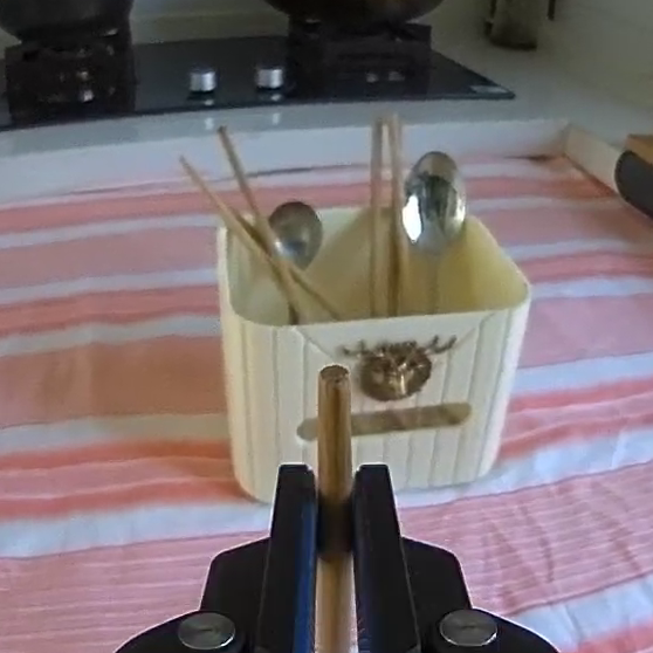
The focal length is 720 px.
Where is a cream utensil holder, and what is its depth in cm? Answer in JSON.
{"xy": [433, 376], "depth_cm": 37.1}
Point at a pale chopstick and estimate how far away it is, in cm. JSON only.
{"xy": [335, 386], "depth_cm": 14.2}
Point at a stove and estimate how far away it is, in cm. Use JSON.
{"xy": [88, 75], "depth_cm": 91.8}
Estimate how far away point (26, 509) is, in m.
0.38
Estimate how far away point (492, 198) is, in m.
0.78
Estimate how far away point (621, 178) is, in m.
0.78
